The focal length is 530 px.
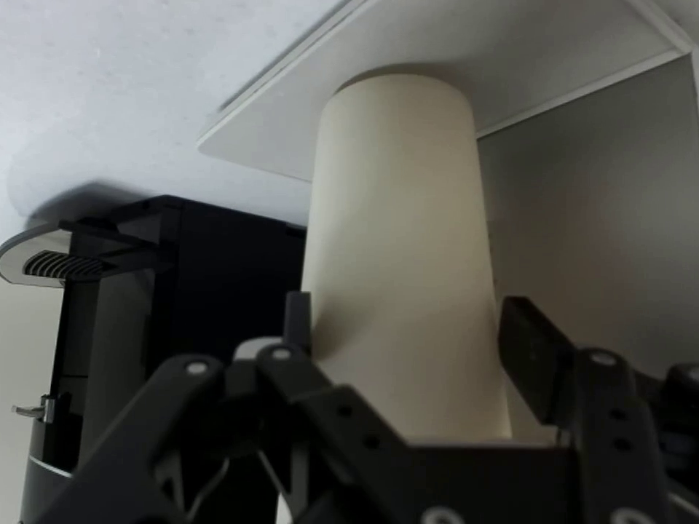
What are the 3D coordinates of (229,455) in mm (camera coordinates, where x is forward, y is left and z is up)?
(116, 26, -43)

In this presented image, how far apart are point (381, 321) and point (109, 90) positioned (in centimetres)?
18.2

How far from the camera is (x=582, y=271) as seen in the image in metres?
0.200

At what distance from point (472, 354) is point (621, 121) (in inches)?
4.11

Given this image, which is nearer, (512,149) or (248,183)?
(512,149)

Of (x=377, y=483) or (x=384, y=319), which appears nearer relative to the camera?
(x=377, y=483)

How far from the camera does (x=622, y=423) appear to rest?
0.315 feet

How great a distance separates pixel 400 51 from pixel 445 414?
0.393 ft

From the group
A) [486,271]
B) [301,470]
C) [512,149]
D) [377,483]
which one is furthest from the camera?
[512,149]

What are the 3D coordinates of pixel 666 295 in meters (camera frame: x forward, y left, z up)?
(0.178, -0.101, -0.011)

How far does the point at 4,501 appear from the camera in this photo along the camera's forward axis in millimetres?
848

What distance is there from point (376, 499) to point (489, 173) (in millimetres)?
190

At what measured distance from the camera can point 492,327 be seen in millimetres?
174

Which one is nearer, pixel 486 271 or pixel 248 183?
pixel 486 271

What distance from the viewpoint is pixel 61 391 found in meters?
0.489

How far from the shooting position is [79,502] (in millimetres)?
76

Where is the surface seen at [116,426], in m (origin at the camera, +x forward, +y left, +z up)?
(0.094, 0.042, -0.030)

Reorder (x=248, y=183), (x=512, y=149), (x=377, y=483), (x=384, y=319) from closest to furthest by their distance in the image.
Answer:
(x=377, y=483)
(x=384, y=319)
(x=512, y=149)
(x=248, y=183)

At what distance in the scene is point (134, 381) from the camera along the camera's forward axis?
1.231 ft

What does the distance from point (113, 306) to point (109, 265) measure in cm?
3.6

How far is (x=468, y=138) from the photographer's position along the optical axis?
0.201 metres

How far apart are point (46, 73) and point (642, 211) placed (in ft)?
0.820

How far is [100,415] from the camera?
38.4 centimetres
